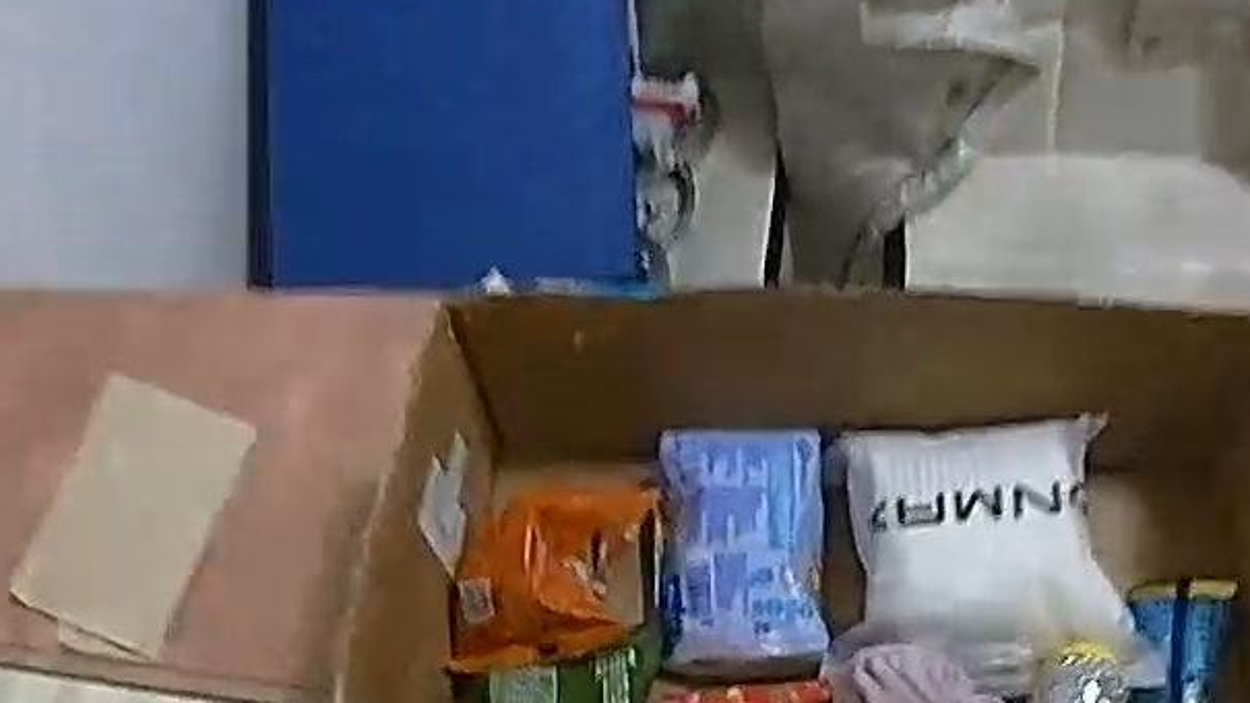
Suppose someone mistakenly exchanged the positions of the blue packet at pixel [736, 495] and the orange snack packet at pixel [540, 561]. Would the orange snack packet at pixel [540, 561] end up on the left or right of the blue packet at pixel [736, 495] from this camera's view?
right
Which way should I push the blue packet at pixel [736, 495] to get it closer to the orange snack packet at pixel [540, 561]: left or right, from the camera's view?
left
